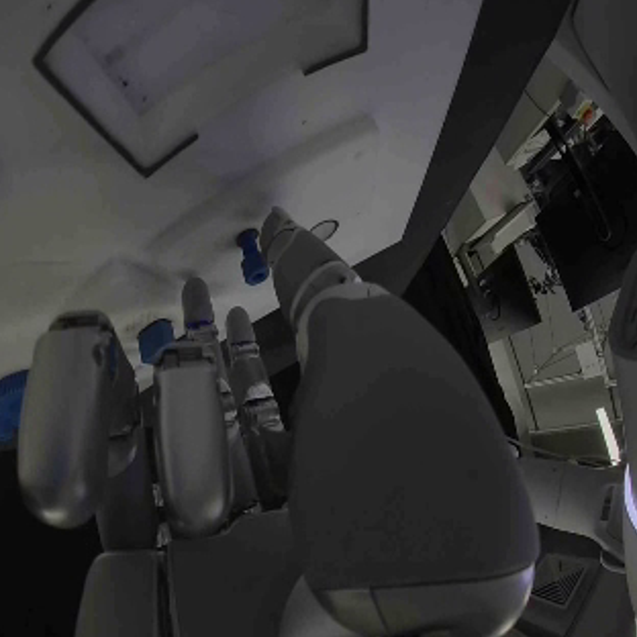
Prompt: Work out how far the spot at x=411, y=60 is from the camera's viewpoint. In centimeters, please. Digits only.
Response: 9.2

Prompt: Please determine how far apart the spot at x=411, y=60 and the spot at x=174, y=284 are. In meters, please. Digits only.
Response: 0.145

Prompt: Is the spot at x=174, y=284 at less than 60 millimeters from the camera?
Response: no

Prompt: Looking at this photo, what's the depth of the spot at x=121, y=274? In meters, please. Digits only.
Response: 0.110

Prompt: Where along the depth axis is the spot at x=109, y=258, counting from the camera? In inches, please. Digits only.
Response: 3.9

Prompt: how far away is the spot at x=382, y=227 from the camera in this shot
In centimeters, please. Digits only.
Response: 22.3

